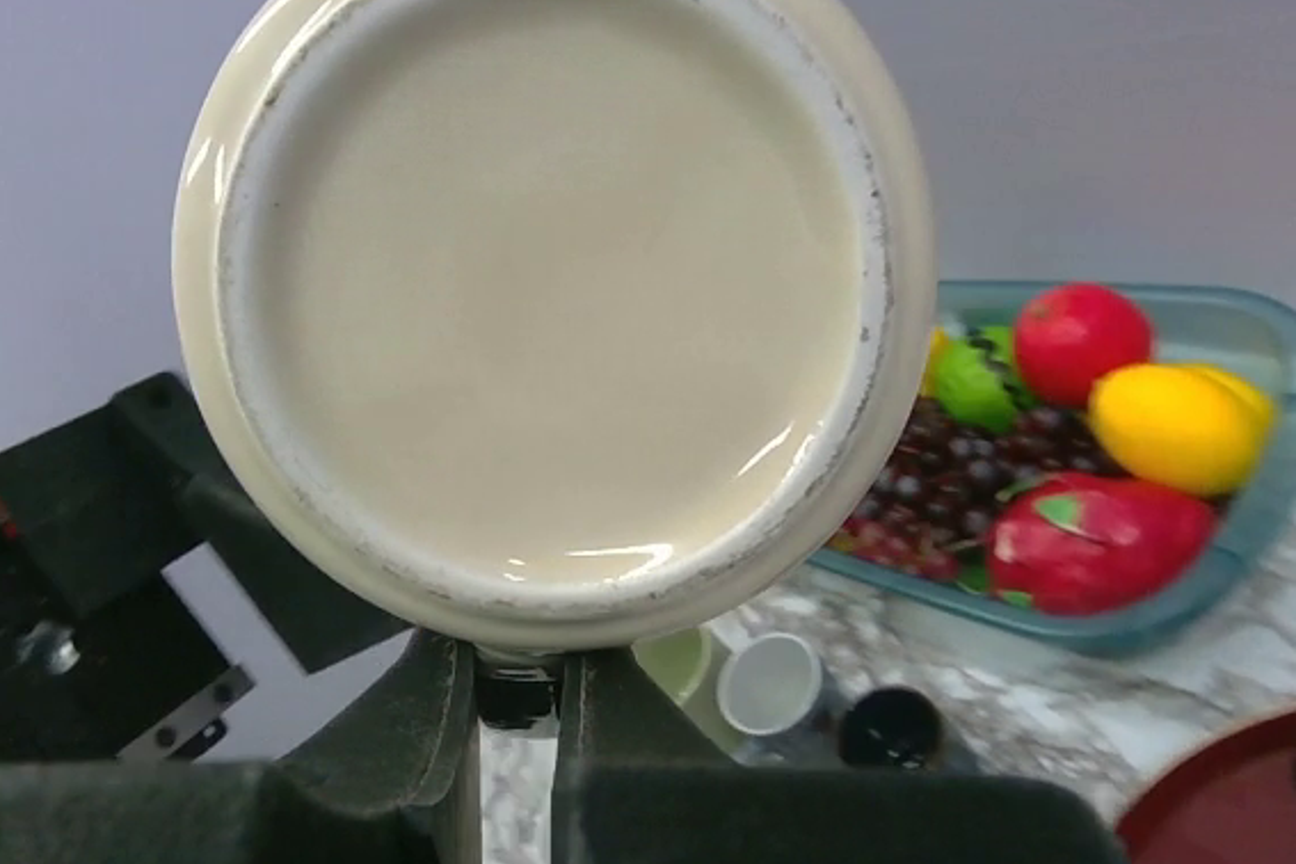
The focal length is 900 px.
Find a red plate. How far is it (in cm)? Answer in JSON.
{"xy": [1208, 835], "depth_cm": 44.2}
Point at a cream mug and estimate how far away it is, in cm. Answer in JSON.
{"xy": [556, 264], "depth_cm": 10.0}
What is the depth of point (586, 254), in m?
0.100
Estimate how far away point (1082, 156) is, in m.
0.552
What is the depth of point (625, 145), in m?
0.096
